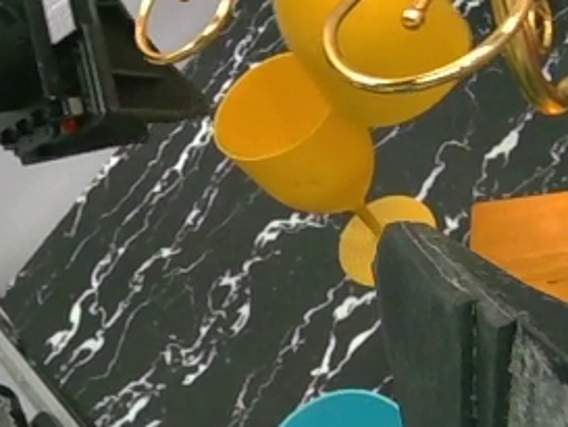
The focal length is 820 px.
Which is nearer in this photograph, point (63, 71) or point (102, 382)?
point (63, 71)

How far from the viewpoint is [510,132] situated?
60.0 cm

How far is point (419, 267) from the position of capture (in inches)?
4.99

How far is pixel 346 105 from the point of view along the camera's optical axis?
0.43 meters

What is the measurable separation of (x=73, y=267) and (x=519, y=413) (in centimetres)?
71.8

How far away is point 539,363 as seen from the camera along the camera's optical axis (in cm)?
8.7

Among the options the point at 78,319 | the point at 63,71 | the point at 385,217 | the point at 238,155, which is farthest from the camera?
the point at 78,319

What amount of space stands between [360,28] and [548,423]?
31.4 centimetres

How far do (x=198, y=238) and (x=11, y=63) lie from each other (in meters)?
0.35

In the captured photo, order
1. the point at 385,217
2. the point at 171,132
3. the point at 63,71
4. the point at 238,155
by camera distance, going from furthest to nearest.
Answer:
the point at 171,132, the point at 385,217, the point at 238,155, the point at 63,71

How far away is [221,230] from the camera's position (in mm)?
697

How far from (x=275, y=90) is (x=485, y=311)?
1.419 ft

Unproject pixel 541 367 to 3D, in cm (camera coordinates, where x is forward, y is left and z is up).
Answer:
(8.7, -2.6, -1.5)

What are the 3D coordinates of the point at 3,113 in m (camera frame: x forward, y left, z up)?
(0.420, 0.149, 0.053)

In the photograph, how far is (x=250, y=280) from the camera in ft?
2.13

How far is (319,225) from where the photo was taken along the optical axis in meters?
0.64

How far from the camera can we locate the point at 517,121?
0.60m

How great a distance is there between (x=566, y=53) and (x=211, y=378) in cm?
35.5

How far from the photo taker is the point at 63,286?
766mm

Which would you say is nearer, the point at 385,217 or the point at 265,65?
the point at 265,65

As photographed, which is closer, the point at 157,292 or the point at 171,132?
the point at 157,292

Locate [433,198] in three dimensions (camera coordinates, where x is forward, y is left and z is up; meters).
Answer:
(0.602, -0.106, 0.012)

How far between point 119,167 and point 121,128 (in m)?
0.41
